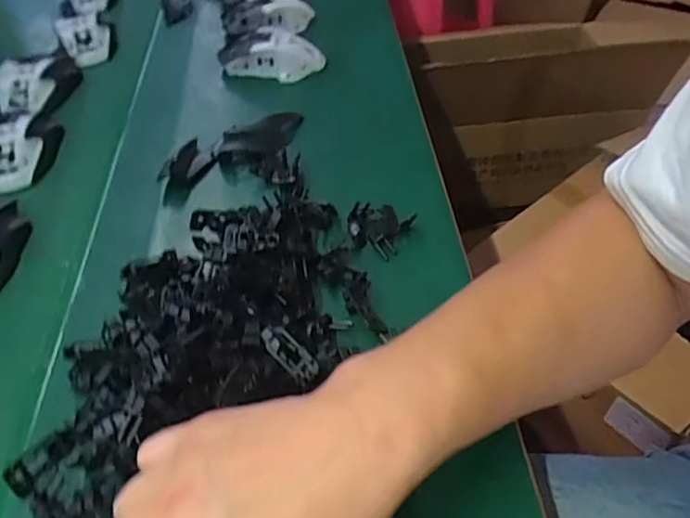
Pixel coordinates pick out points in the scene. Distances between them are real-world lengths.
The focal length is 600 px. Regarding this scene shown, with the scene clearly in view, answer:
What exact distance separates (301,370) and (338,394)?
0.10 meters

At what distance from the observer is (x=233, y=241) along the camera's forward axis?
43.2 cm

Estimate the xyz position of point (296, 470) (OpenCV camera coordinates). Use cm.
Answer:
(-2.0, 8.8, 24.8)

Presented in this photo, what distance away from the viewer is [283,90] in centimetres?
65.2

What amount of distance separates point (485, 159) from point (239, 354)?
824 millimetres

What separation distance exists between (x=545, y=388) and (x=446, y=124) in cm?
73.6

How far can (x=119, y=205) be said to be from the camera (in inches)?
19.94

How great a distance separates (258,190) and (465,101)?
0.54m

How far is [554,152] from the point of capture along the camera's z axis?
3.605 feet

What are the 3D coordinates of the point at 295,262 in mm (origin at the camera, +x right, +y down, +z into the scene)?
(-36, 2, 430)

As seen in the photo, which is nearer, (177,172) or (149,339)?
(149,339)

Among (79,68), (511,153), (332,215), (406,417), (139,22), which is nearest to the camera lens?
(406,417)

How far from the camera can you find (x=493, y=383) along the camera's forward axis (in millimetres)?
288

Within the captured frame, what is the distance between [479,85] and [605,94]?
0.22 metres

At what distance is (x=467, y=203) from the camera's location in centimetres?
116.7

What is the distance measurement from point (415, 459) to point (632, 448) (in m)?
0.60

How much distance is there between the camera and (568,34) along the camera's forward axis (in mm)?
1268

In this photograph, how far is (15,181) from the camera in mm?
528

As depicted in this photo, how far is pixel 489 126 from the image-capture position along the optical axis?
40.23 inches

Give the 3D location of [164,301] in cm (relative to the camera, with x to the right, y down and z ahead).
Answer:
(-12.2, 2.9, 40.5)

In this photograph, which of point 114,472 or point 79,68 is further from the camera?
point 79,68

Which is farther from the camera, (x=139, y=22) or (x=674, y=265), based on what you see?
(x=139, y=22)

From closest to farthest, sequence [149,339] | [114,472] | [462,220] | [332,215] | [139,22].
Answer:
[114,472] → [149,339] → [332,215] → [139,22] → [462,220]
